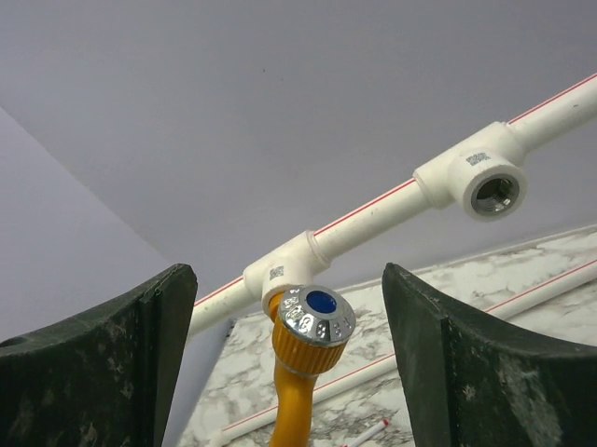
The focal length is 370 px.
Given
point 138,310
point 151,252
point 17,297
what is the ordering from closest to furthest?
point 138,310
point 17,297
point 151,252

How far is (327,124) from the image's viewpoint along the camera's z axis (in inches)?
24.10

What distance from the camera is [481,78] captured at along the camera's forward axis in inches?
20.09

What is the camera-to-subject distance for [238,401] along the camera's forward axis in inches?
30.55

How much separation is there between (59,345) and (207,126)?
65.0 cm

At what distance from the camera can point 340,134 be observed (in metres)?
0.618

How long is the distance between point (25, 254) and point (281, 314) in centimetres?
76.8

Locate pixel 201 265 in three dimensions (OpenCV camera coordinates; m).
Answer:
(-0.262, 0.104, 0.955)

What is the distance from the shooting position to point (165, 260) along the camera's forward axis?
3.201 feet

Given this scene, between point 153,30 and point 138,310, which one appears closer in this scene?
point 138,310

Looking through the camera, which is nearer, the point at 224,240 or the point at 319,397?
the point at 319,397

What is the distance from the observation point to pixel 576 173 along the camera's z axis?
0.558 m

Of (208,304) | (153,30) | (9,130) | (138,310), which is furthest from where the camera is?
(9,130)

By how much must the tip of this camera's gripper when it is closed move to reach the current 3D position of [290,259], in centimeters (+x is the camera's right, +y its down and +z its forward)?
(-0.2, 0.4, 11.3)

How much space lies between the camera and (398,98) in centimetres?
55.6

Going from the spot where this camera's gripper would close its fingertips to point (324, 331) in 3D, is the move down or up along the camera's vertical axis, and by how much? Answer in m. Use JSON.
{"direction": "down", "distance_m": 0.028}

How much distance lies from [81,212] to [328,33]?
0.677 meters

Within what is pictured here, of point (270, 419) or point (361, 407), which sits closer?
point (361, 407)

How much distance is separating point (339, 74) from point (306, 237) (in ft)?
1.230

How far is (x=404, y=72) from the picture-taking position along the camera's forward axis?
20.88 inches

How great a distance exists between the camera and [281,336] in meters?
0.172

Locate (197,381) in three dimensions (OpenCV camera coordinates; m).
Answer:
(-0.268, 0.399, 0.934)

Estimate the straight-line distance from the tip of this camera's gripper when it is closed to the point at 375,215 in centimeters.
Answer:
12.3

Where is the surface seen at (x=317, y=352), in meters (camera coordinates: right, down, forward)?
(0.007, 0.058, 0.166)

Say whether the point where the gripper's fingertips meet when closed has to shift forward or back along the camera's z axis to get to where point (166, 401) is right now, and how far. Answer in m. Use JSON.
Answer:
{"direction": "back", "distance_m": 0.030}

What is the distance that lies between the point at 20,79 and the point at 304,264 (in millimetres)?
788

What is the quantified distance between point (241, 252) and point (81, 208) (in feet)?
1.252
